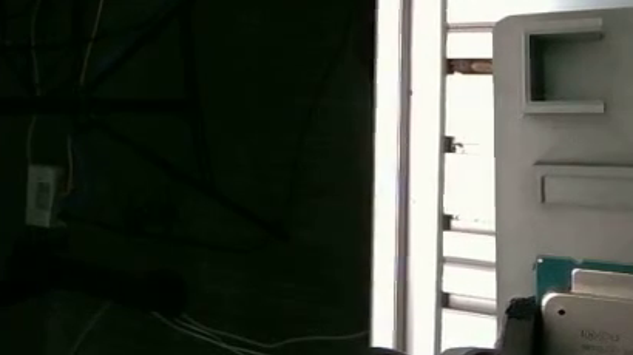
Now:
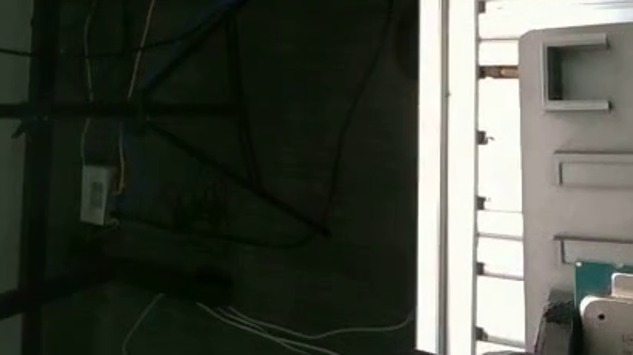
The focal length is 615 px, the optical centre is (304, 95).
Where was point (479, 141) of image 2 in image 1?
[446, 148]
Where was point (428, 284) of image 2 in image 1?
[384, 319]
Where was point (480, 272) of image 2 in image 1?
[446, 304]
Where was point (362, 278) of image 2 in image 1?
[320, 284]
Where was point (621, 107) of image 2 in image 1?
[615, 109]
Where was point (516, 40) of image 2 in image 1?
[490, 29]
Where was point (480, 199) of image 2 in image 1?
[447, 217]
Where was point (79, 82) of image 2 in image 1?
[25, 76]
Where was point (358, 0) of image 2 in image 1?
out of view
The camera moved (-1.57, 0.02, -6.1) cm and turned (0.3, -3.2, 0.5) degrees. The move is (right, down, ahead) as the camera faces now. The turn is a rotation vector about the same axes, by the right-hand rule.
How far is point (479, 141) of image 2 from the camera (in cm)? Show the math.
In image 1: (446, 148)
Lens distortion: small
With the camera's turn undone = (446, 148) rotated by (-0.3, 3.2, -0.5) degrees = (483, 151)
Shift in y = 151 - 141 = 10 px
Pixels from centre = 151 - 95 = 56 px
Depth = (focal length × move down - pixels from centre × move ahead) / shift = (615 × 0.02 - 56 × (-6.1)) / 10 = (12.3 - (-341.6)) / 10 = 353.9 / 10 = 35.4 cm
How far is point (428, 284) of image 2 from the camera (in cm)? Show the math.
In image 1: (384, 319)
Lens distortion: small
With the camera's turn undone = (384, 319) rotated by (-0.3, 3.2, -0.5) degrees = (421, 324)
Shift in y = 324 - 284 = 40 px
Pixels from centre = 324 - 95 = 229 px
Depth = (focal length × move down - pixels from centre × move ahead) / shift = (615 × 0.02 - 229 × (-6.1)) / 40 = (12.3 - (-1396.9)) / 40 = 1409.2 / 40 = 35.2 cm
